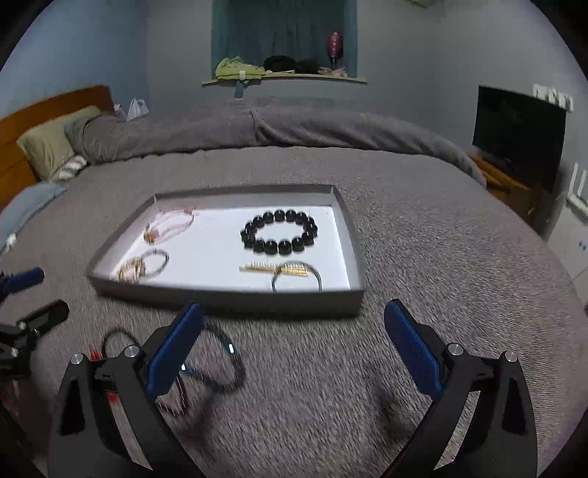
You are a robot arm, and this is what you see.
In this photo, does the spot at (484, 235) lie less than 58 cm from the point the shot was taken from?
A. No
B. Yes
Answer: B
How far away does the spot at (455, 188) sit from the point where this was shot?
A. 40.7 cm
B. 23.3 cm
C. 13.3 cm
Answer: A
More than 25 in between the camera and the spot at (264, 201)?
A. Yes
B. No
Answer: B
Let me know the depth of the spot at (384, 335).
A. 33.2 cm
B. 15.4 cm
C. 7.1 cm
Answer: B
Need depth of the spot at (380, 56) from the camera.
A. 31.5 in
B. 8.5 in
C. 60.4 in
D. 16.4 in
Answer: C
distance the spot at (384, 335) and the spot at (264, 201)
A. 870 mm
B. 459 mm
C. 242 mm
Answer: C
